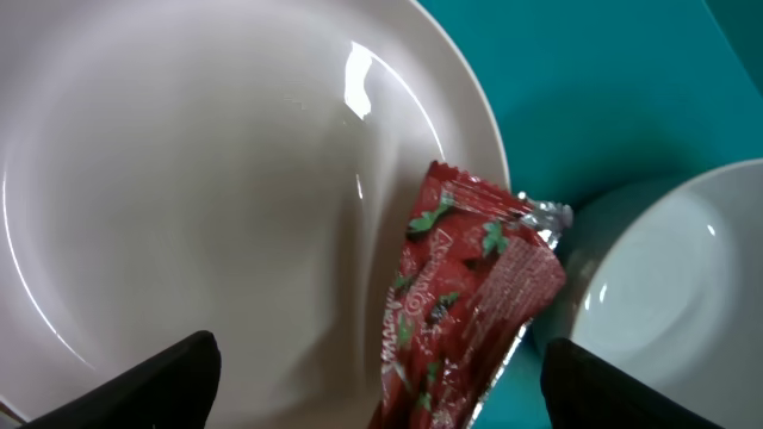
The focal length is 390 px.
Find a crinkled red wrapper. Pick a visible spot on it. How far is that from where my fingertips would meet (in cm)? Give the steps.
Where the fingertips would meet: at (378, 352), depth ≈ 9.5 cm
Crinkled red wrapper: at (481, 273), depth ≈ 11.8 cm
Forward = object depth - fingertip depth = 11.8 - 9.5 = 2.3 cm
Right of the fingertips ≈ 3.1 cm
Down from the fingertips ≈ -1.6 cm
Total distance = √(forward² + right² + down²) = √(2.3² + 3.1² + (-1.6)²) = 4.2 cm
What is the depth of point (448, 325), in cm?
12.1
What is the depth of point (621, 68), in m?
0.15
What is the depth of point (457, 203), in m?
0.12
